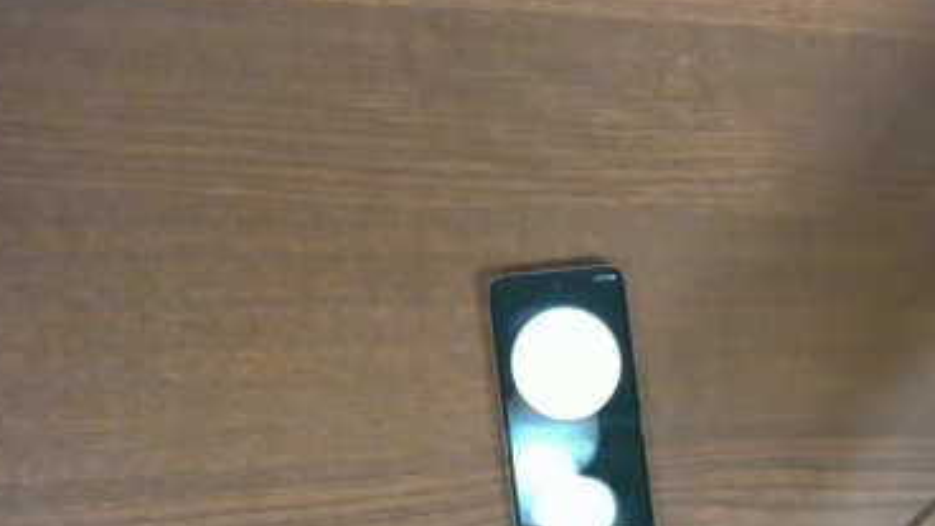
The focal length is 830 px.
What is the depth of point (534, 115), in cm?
43.3
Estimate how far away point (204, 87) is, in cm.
39.8
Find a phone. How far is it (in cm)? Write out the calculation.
Position in the image: (567, 384)
Edges: (506, 440), (642, 423)
Apparent size = sqrt((642 - 506)^2 + (440 - 423)^2) = 137 px
Real size: about 7.1 cm
Distance = focal length * real size / apparent size = 830 * 7.1 / 137 = 43.0 cm
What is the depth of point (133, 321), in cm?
38.2
